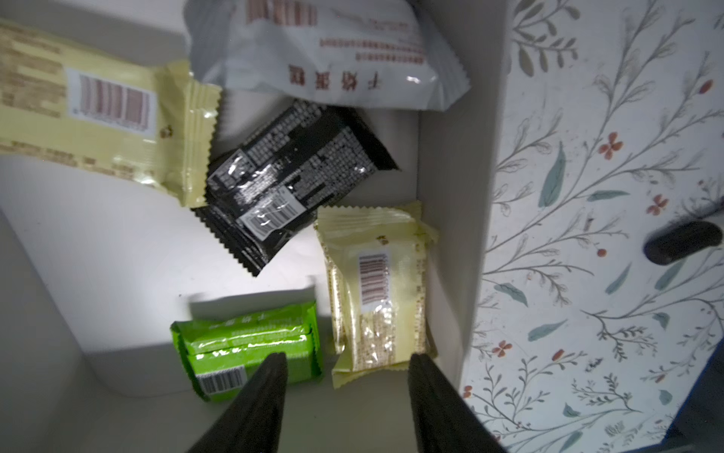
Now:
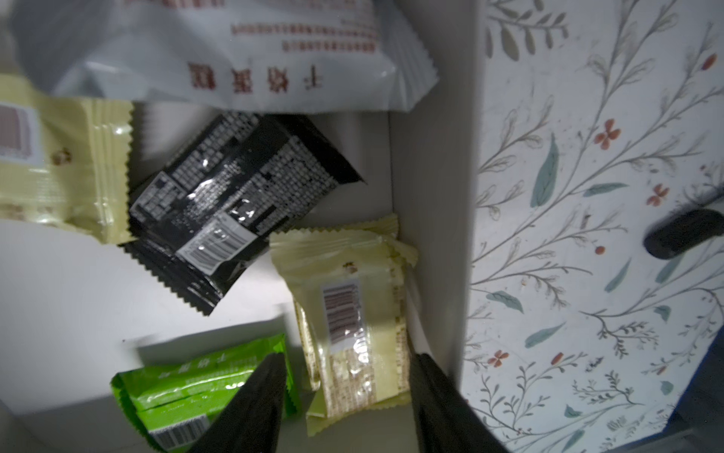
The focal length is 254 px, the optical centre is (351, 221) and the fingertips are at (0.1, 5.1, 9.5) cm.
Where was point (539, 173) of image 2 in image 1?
[548, 177]
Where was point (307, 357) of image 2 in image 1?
[335, 322]
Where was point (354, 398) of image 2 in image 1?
[376, 356]
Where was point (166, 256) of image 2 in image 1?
[227, 223]
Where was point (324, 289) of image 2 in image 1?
[360, 256]
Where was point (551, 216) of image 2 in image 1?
[557, 216]
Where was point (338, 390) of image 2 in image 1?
[364, 347]
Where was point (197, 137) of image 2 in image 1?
[271, 122]
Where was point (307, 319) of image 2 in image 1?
[341, 283]
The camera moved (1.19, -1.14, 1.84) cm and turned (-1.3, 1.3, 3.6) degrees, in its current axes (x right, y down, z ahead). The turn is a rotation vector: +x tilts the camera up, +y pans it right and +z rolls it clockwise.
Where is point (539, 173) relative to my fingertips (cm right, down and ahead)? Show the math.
Same point in image 1: (548, 177)
Lens distortion: small
Corrected for the turn = (548, 177) rotated by (1.3, -1.3, -3.6) degrees = (537, 160)
Disparity in y = 160 - 173 = -13 px
Pixels from centre = 160 - 221 = -61 px
Depth = (focal length × move down - pixels from centre × move ahead) / disparity = (254 × (-1.14) - (-61) × 1.84) / (-13) = (-289.56 - (-112.24)) / (-13) = -177.32 / (-13) = 13.6 cm
Right of the camera ≈ 10.1 cm
Down from the camera ≈ -2.4 cm
From the fingertips = (right, down, depth) - fingertips = (10.1, -2.4, 13.6) - (0.1, 5.1, 9.5) = (10.0, -7.5, 4.1) cm
Between the fingers? no
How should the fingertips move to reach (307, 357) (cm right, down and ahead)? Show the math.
Same point in image 1: (335, 322)
Lens distortion: small
Corrected for the turn = (335, 322) rotated by (1.3, -1.3, -3.6) degrees = (336, 316)
Disparity in y = 316 - 357 = -41 px
Pixels from centre = 316 - 221 = 95 px
Depth = (focal length × move down - pixels from centre × move ahead) / disparity = (254 × (-1.14) - 95 × 1.84) / (-41) = (-289.56 - 174.8) / (-41) = -464.36 / (-41) = 11.3 cm
Right of the camera ≈ -1.9 cm
Down from the camera ≈ 5.6 cm
From the fingertips = (right, down, depth) - fingertips = (-1.9, 5.6, 11.3) - (0.1, 5.1, 9.5) = (-2.0, 0.5, 1.8) cm
Between the fingers? maybe
